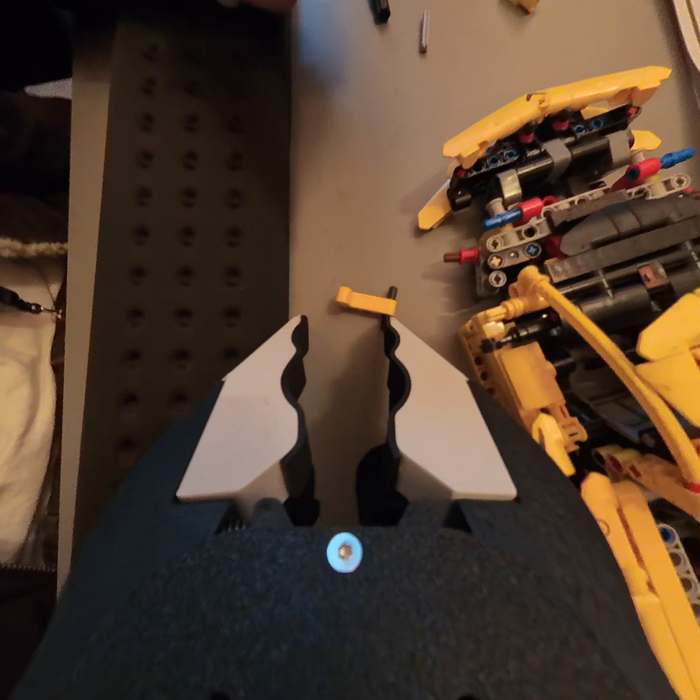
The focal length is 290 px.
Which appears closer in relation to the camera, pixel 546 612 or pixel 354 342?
pixel 546 612

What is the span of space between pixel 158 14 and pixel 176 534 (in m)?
0.26

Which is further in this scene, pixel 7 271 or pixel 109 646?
pixel 7 271

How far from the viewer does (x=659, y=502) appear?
0.11 meters

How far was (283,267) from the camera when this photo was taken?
0.535 ft

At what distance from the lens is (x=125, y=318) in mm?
150

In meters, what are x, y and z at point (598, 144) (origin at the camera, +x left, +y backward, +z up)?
(-0.110, -0.130, 0.091)

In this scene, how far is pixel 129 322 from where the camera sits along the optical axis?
0.15 m

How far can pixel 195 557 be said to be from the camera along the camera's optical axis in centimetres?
4.9

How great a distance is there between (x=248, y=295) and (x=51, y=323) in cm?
15.4

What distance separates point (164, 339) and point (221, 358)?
0.03 meters

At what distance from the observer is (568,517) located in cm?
5.8

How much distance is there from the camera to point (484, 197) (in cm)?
16.2

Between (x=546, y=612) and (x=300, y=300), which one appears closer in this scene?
(x=546, y=612)

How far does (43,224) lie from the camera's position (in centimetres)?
19.2

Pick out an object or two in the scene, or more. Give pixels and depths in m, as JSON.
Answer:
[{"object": "dark perforated board", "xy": [182, 227], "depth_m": 0.155}, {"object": "black pin", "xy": [392, 291], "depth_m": 0.159}, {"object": "car", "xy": [568, 265], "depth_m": 0.112}, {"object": "yellow angled beam", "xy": [363, 302], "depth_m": 0.156}]

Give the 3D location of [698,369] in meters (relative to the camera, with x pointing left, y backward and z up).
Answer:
(-0.097, -0.082, -0.005)

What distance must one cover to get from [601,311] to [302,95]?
0.20 meters
